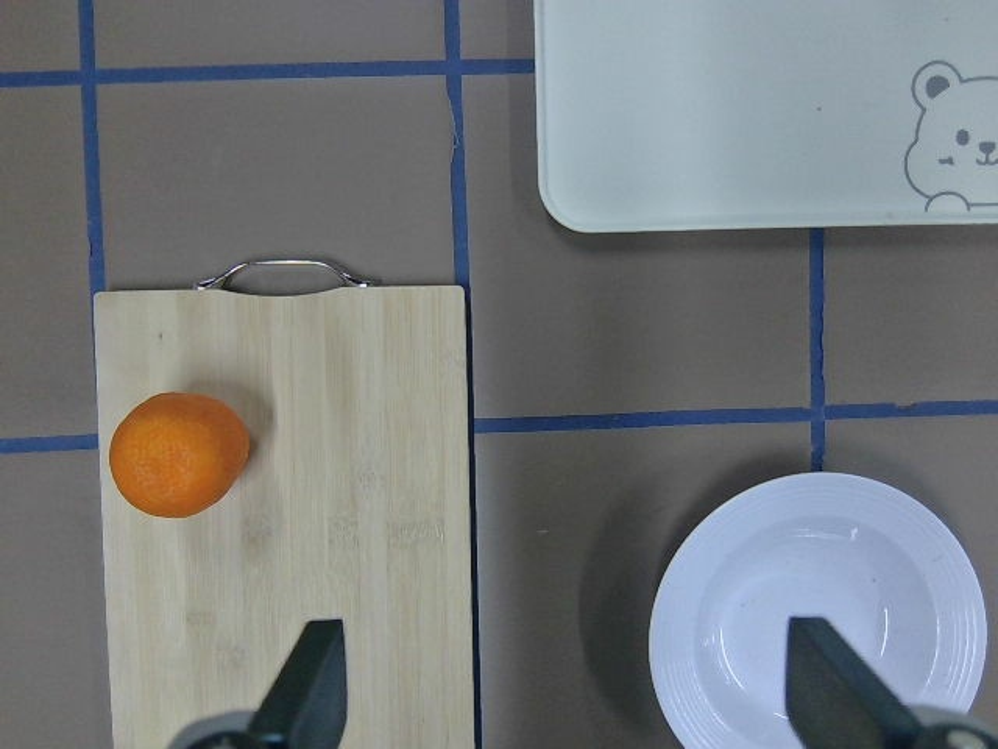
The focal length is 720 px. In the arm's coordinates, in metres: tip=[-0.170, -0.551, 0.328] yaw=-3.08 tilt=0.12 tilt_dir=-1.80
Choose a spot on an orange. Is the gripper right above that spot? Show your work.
Orange: at (180, 453)
Going straight down, the gripper lands at: (509, 461)
Gap right in the image: about -0.190 m
Gap up in the image: about 0.018 m
Image right, in the arm's axes = (cos(yaw), sin(yaw)) = (cos(-3.08), sin(-3.08)) = (-0.998, -0.062)
Image up, in the arm's axes = (-sin(yaw), cos(yaw)) = (0.062, -0.998)
Move = gap right * image right + gap up * image up = -0.190 * (-0.998, -0.062) + 0.018 * (0.062, -0.998) = (0.191, -0.006) m
New position = tip + move = (-0.170, -0.551) + (0.191, -0.006) = (0.021, -0.557) m
Distance to move = sqrt(0.191^2 + (-0.006)^2) = 0.191 m
Lined up (within 0.02 m)? 0.191 >= 0.02, so no
